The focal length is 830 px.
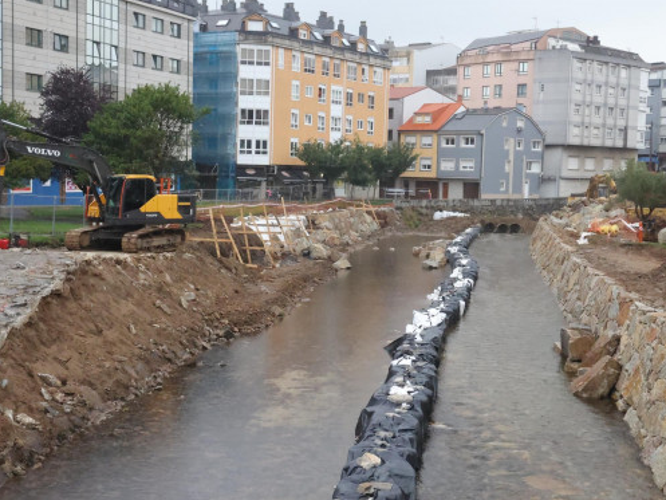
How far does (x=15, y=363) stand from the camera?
47.2 ft

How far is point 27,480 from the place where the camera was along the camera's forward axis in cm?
1198

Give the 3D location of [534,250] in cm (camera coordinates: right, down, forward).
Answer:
(1205, 0, 4998)

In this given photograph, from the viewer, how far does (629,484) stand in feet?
40.2

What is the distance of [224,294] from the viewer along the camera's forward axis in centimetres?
2622

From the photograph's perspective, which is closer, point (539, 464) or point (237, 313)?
point (539, 464)

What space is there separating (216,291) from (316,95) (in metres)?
45.0

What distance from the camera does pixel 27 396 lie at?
1379 cm

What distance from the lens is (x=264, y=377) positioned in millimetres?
18375

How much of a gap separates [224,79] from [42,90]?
74.2ft

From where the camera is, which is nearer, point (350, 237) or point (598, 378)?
point (598, 378)

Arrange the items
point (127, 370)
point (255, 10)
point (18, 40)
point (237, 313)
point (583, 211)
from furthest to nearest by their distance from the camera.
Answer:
1. point (255, 10)
2. point (583, 211)
3. point (18, 40)
4. point (237, 313)
5. point (127, 370)

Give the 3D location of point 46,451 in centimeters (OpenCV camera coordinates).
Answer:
(-450, 316, 1295)

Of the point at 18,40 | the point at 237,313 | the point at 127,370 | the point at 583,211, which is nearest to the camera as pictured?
the point at 127,370

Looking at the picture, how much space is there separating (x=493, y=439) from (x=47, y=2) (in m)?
43.1

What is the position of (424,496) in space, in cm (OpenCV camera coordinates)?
(128, 347, 1170)

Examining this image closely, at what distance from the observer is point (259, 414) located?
15.6m

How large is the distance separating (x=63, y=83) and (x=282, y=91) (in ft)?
84.1

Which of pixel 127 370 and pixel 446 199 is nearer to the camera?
pixel 127 370

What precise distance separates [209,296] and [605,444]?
13.8m

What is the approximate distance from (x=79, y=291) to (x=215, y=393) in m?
4.24

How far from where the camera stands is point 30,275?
1903 centimetres

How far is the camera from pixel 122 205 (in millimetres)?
25885
